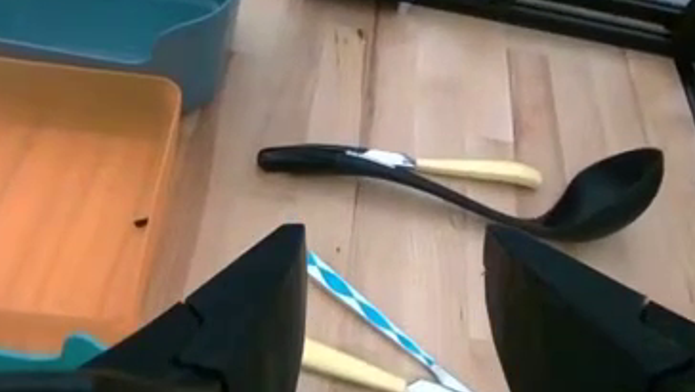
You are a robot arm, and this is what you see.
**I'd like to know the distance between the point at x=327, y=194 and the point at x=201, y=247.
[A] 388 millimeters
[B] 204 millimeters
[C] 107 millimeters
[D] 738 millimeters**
[C]

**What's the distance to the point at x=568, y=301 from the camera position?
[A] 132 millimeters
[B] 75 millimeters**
[B]

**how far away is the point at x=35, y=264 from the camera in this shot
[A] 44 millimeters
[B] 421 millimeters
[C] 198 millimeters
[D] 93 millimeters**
[B]

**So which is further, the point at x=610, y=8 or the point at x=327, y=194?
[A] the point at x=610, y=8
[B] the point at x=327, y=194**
[A]

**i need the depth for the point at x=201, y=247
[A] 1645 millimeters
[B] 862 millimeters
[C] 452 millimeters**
[C]

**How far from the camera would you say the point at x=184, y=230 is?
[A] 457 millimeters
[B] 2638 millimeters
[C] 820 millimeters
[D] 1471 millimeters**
[A]

